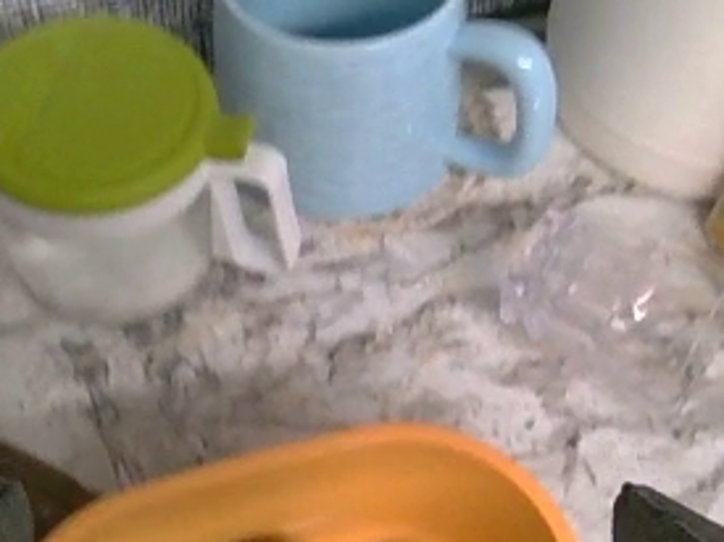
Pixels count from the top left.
(1) From the camera, how far is the spot at pixel x=514, y=372? Answer in a sentence.
Solution: Along the camera's viewing axis, the spot at pixel x=514, y=372 is 393 millimetres out.
(2) Could you check which is nearer to the camera, the spot at pixel x=525, y=22 or the spot at pixel x=448, y=488? Answer in a sentence.
Solution: Between the spot at pixel x=525, y=22 and the spot at pixel x=448, y=488, the one closer to the camera is the spot at pixel x=448, y=488.
(3) If I'm looking through this camera, how far away is the spot at pixel x=501, y=530? Answer in a sentence.
Solution: From the viewpoint of this photo, the spot at pixel x=501, y=530 is 309 millimetres away.
(4) Range to the spot at pixel x=275, y=177? Answer in a sentence.
Solution: From where the picture was taken, the spot at pixel x=275, y=177 is about 357 millimetres away.
(5) Estimate how far from the lens the spot at pixel x=672, y=124 is. Answer in a sentence.
Solution: Judging by eye, the spot at pixel x=672, y=124 is 413 millimetres from the camera.
(6) What is the direct line distance between the spot at pixel x=501, y=530 and the spot at pixel x=514, y=372? Answer in a sentence.
Solution: The spot at pixel x=501, y=530 and the spot at pixel x=514, y=372 sit about 94 millimetres from each other.
(7) What's the range from the camera to the spot at pixel x=572, y=1? Answer in a sentence.
Solution: The z-distance from the camera to the spot at pixel x=572, y=1 is 428 millimetres.
